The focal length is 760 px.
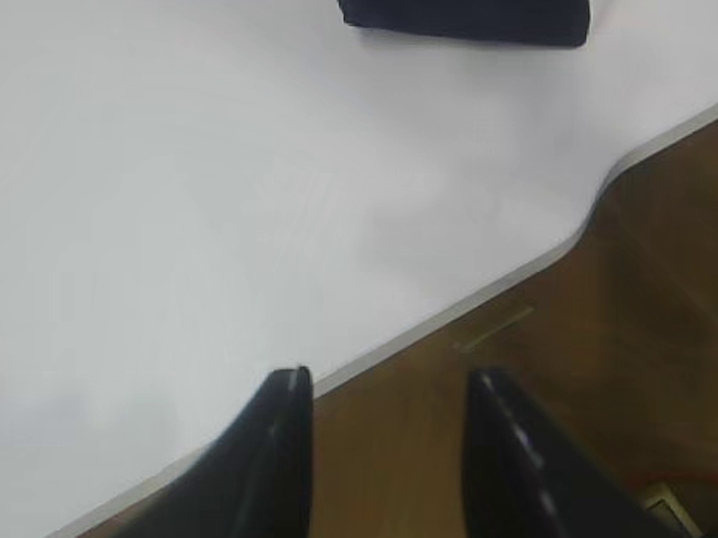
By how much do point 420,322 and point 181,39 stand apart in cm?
23.6

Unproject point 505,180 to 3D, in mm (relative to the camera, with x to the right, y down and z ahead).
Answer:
(75, -46, 386)

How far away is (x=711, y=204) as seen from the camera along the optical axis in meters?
1.231

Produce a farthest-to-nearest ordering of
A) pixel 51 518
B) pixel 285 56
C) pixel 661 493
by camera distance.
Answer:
1. pixel 661 493
2. pixel 285 56
3. pixel 51 518

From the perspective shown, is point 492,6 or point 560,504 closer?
point 560,504

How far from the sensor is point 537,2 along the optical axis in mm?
413

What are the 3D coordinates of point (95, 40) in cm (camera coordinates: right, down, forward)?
(-16.2, -14.1, 46.6)

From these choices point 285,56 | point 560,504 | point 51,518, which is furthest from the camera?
point 285,56

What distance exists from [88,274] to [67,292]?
13 millimetres

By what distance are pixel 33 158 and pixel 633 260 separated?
3.254ft

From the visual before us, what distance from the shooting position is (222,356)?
1.182 feet

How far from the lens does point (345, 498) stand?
1.113m

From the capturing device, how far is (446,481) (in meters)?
1.105

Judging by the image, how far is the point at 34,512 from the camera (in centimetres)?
33.8

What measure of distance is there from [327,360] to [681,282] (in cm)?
97.0

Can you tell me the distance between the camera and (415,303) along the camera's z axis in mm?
361

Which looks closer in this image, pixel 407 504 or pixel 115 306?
pixel 115 306

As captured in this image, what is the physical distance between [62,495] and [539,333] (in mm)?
927

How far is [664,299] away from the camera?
3.834ft

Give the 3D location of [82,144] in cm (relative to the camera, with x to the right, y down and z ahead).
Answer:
(-15.5, -7.0, 42.9)

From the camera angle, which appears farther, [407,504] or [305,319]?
[407,504]

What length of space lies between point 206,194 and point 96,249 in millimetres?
62

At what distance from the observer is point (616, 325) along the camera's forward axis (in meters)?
1.161
